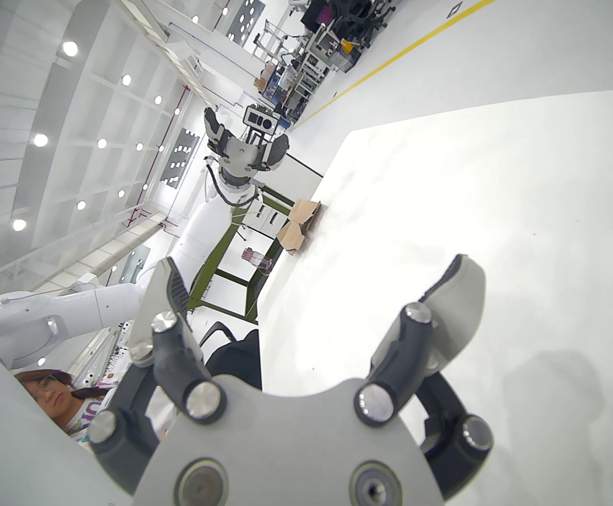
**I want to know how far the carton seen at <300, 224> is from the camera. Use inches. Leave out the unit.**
23.6

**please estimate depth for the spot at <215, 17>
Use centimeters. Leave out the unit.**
481.4

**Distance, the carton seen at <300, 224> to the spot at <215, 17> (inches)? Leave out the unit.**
264.1

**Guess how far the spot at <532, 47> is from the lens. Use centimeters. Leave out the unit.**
89.8

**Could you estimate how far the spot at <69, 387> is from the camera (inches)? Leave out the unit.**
28.0

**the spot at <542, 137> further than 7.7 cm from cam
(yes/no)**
yes

